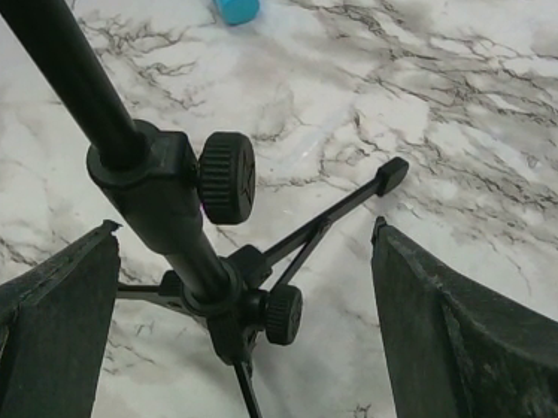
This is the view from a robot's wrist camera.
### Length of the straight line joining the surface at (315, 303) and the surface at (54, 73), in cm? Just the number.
20

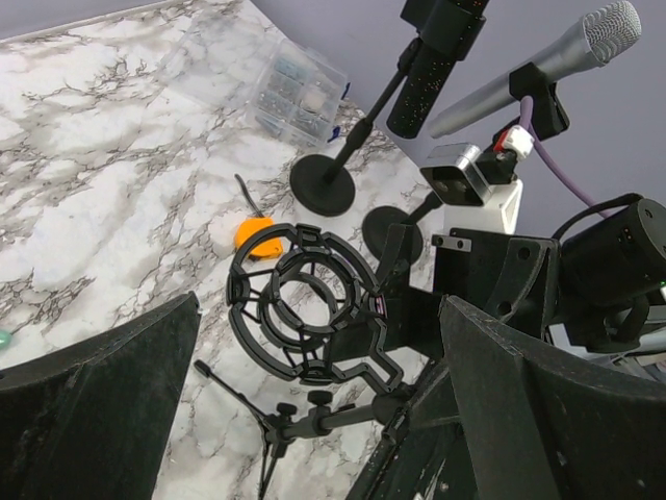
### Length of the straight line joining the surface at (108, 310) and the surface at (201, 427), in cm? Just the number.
16

